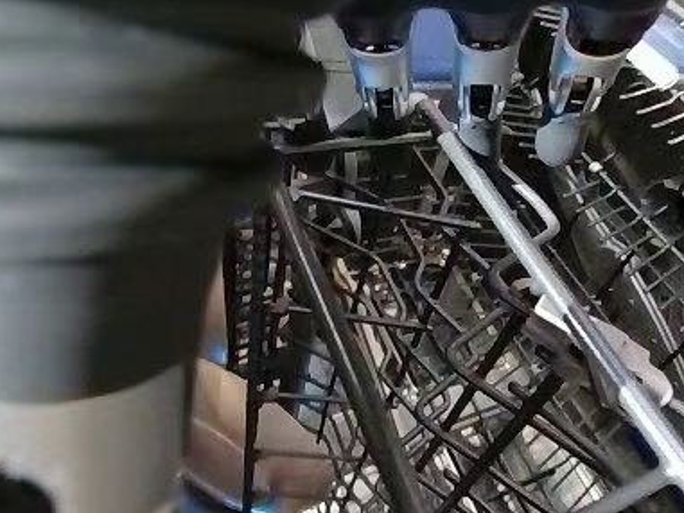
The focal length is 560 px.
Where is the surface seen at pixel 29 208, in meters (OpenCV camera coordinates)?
(-0.029, -0.004, 0.057)

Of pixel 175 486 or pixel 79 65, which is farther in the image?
pixel 175 486

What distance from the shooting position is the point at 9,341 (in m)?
0.07

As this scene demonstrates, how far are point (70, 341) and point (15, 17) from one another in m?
0.03

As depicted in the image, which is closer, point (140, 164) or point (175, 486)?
point (140, 164)

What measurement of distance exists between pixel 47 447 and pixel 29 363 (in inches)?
0.60

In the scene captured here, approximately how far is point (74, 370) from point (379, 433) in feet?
0.22

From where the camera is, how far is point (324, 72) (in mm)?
66

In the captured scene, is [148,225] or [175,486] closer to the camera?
[148,225]

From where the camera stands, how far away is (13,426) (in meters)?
0.07

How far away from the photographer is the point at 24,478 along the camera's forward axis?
80 millimetres

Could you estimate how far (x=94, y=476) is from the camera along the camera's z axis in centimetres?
8.0

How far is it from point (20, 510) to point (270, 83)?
2.74 inches

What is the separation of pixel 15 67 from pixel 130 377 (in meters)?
0.04

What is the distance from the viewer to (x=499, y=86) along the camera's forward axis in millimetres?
174

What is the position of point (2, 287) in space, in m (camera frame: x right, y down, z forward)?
(-0.034, 0.003, 0.062)

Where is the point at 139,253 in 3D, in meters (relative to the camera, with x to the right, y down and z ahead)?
(-0.021, 0.000, 0.062)

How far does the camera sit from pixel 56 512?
8.3 cm

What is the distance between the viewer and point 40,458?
77 mm

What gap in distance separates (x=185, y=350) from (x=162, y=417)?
0.037 feet

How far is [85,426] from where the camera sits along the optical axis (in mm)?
74
